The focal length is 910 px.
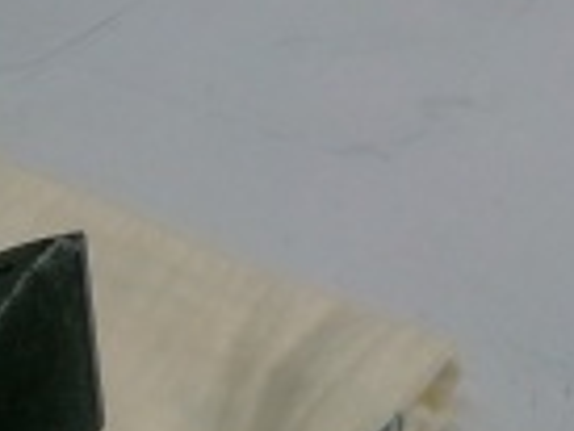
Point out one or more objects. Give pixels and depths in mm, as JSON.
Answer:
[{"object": "towel", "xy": [203, 366], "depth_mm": 200}]

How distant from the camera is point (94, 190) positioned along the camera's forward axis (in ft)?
0.90

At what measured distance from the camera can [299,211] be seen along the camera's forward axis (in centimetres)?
26.9

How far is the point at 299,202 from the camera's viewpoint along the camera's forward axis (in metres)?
0.27

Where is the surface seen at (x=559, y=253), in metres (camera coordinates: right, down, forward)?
(0.079, 0.011, 0.258)

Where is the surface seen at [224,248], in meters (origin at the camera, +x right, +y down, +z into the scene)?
(-0.017, 0.010, 0.256)

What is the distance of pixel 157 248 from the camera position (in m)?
0.23

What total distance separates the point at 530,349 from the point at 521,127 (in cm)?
10.4

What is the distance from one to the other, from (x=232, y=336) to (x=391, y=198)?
0.290ft

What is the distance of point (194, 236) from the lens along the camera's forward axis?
25.9 cm

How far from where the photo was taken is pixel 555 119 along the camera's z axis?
1.025ft

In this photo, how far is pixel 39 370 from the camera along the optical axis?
0.286 feet

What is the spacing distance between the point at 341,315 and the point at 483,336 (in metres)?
0.05

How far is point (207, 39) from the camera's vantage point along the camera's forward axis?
34.7cm
